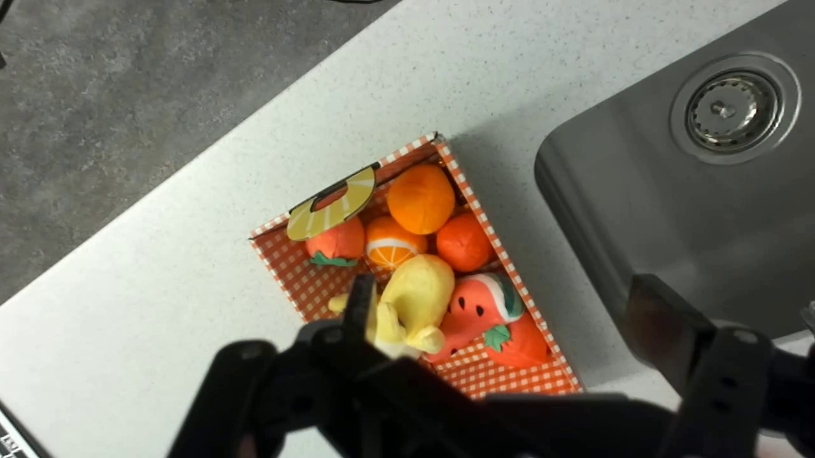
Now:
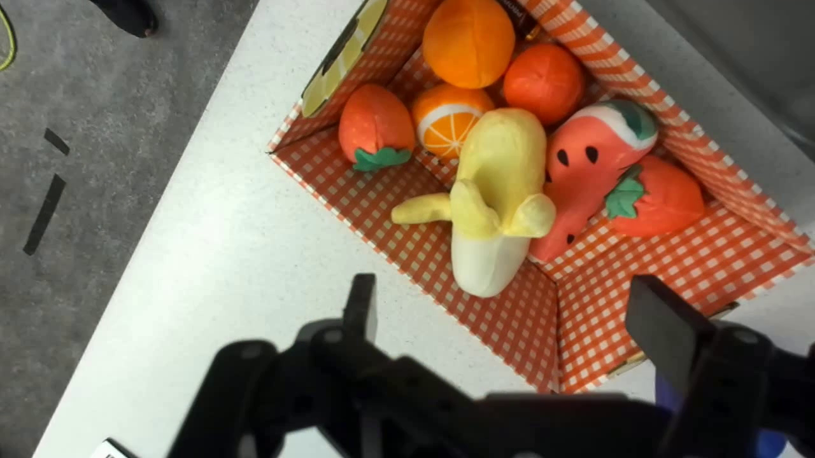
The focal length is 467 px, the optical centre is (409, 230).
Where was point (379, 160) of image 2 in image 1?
[332, 263]
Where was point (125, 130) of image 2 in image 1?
[76, 67]
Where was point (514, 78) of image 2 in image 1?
[443, 239]
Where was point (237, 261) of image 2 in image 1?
[182, 279]
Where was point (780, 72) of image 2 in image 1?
[616, 281]
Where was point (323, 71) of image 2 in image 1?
[312, 207]
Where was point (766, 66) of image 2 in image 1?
[609, 275]
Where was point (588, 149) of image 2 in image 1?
[478, 306]
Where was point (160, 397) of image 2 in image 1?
[61, 369]
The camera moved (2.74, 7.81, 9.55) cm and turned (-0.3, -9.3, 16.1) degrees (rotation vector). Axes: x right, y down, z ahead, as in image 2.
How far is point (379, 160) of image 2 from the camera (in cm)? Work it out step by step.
Same point in image 1: (332, 263)
Lens distortion: small
Corrected for the turn = (332, 263) rotated by (0.3, 9.3, -16.1) degrees = (419, 269)
Shift in y = 269 − 160 = 109 px
Pixels from centre = 269 − 230 = 39 px
Depth = (focal length × move down − pixels from centre × move ahead) ÷ shift = (467 × 7.81 − 39 × 9.55) ÷ 109 = (3647.27 − 372.45) ÷ 109 = 3274.82 ÷ 109 = 30.0 cm
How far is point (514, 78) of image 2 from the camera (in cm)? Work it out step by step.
Same point in image 1: (443, 239)
Lens distortion: small
Corrected for the turn = (443, 239) rotated by (0.3, 9.3, -16.1) degrees = (521, 216)
Shift in y = 216 − 78 = 138 px
Pixels from centre = 216 − 230 = -14 px
Depth = (focal length × move down − pixels from centre × move ahead) ÷ shift = (467 × 7.81 − (-14) × 9.55) ÷ 138 = (3647.27 − (-133.7)) ÷ 138 = 3780.97 ÷ 138 = 27.4 cm
